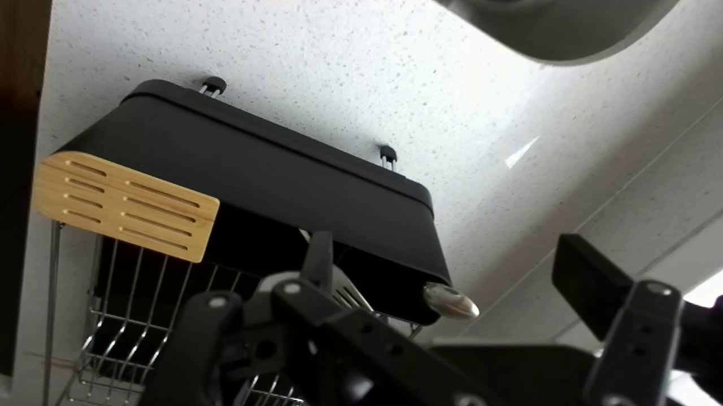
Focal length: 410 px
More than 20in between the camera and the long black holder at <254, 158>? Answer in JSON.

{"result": false}

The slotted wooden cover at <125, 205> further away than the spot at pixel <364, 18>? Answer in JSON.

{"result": false}

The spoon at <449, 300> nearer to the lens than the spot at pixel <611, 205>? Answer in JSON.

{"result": true}

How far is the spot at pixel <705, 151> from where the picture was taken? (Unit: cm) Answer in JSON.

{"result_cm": 43.9}

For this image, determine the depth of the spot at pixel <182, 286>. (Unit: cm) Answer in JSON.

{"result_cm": 46.7}

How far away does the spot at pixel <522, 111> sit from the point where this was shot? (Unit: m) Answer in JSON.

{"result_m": 0.448}

